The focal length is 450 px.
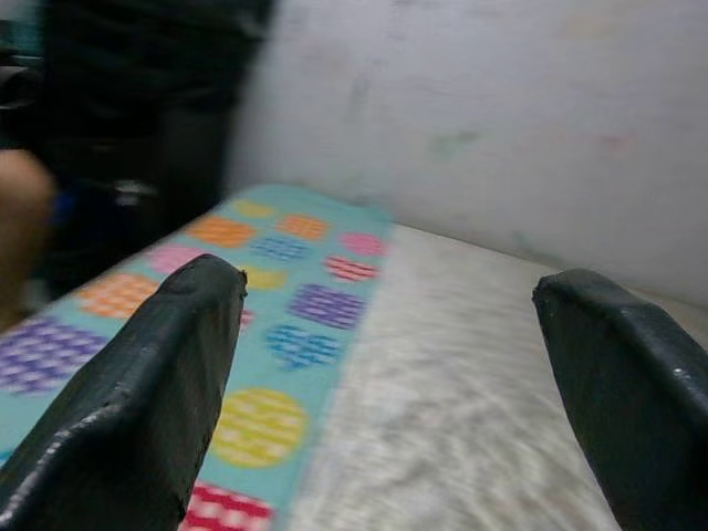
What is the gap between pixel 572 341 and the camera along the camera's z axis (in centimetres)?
8.9

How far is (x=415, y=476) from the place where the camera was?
0.573 metres

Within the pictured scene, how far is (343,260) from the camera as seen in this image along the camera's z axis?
1070mm

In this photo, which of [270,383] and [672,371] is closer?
[672,371]

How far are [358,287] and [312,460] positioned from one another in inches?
18.33

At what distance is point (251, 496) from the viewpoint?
498mm

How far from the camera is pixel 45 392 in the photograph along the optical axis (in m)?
0.564

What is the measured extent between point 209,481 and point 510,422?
1.465 ft

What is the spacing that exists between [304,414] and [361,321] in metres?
0.272

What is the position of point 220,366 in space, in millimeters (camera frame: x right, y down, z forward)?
(-26, 21, 88)

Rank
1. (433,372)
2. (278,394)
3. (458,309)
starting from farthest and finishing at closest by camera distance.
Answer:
(458,309), (433,372), (278,394)

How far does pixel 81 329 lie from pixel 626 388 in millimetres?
762

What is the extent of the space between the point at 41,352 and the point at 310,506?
0.424 m

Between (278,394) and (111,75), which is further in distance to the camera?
(111,75)

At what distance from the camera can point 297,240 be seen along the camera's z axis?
3.636 feet

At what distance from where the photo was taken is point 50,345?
634 mm

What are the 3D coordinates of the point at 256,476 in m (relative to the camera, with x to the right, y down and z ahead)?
(-0.115, 0.249, 0.522)

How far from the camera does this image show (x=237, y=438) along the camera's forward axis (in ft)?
1.844

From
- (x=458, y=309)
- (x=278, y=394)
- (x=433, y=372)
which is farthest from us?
(x=458, y=309)

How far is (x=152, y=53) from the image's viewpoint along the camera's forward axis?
1010mm

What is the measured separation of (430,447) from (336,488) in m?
0.153

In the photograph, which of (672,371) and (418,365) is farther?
(418,365)

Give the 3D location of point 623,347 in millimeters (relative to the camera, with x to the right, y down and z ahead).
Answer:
(42, 14, 72)
